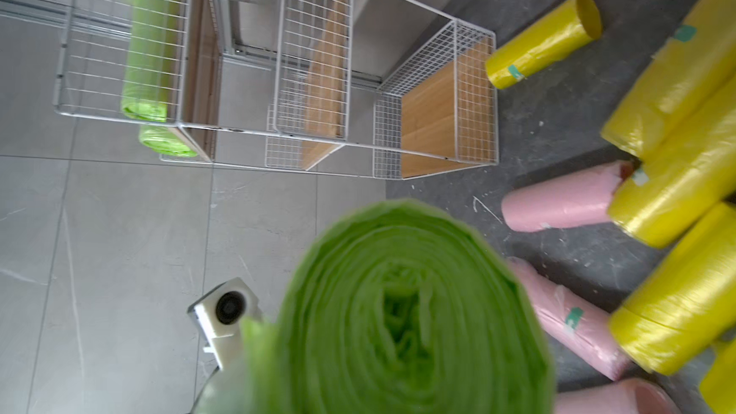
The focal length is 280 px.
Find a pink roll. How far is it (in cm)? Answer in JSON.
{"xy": [568, 201], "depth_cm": 29.6}
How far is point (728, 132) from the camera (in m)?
0.196
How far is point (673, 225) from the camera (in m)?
0.226
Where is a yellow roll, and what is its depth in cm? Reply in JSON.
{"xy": [568, 28], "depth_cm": 30.6}
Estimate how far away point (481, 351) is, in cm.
6.9
